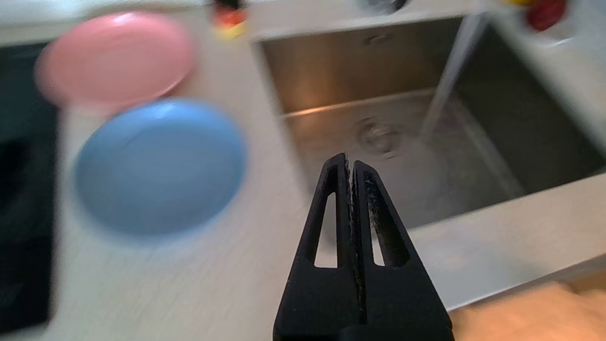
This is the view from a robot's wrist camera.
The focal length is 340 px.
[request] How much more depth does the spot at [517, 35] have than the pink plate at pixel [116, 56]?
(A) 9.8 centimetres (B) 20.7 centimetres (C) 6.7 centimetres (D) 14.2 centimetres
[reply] (A) 9.8 centimetres
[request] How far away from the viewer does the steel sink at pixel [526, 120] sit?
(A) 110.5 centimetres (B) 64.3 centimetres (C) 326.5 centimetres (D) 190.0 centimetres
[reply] (B) 64.3 centimetres
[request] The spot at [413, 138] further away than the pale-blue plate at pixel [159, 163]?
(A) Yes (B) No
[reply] (A) Yes
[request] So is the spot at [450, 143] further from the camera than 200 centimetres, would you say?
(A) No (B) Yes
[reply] (A) No
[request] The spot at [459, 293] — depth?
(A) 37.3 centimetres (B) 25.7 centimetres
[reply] (A) 37.3 centimetres
